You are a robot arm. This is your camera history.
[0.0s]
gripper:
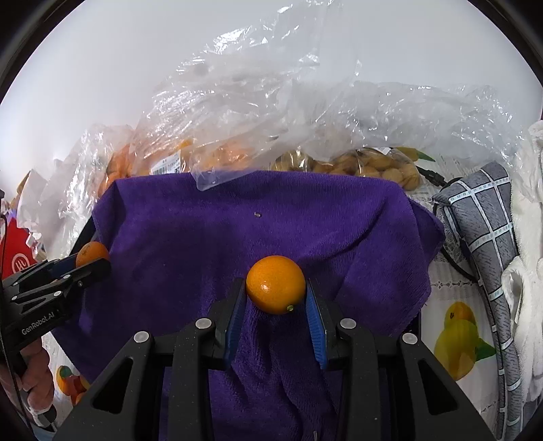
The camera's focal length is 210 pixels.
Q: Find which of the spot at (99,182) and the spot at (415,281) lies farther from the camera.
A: spot at (99,182)
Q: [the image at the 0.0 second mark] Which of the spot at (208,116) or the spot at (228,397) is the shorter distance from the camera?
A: spot at (228,397)
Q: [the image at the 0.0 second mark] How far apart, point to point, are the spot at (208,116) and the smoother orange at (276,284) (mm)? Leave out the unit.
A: 185
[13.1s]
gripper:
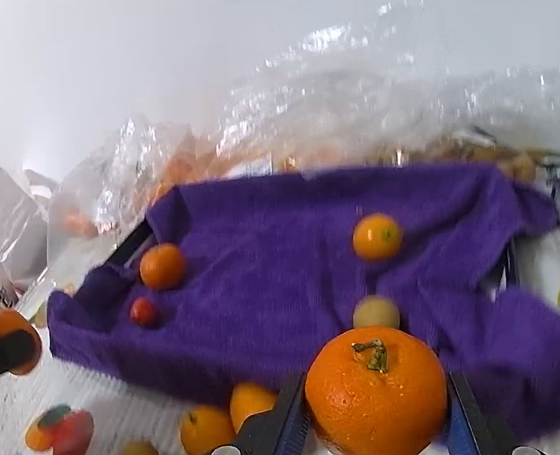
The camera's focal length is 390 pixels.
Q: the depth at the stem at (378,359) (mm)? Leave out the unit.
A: 94
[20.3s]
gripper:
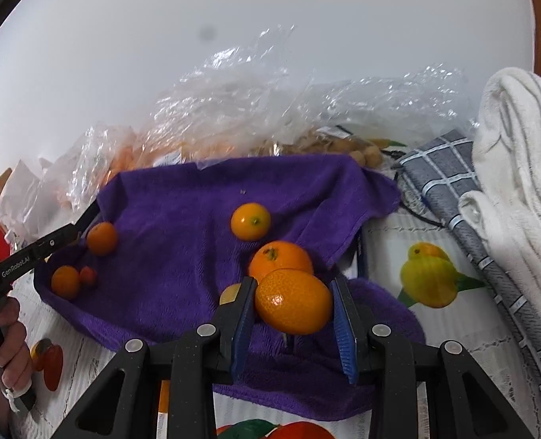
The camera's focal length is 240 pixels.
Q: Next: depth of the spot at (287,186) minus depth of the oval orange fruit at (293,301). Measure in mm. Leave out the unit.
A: 148
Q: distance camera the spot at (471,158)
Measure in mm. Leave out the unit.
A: 185
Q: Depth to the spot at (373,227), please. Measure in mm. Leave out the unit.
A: 203
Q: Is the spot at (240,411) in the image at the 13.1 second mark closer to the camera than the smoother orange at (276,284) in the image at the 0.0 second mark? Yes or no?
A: No.
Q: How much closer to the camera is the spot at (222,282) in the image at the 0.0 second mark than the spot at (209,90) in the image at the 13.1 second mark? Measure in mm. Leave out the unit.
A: 324
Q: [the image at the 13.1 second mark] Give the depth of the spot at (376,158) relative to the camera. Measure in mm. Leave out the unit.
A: 332
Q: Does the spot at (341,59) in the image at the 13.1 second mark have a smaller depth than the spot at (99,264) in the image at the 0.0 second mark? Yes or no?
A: No.
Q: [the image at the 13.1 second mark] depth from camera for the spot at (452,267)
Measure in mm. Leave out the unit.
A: 225
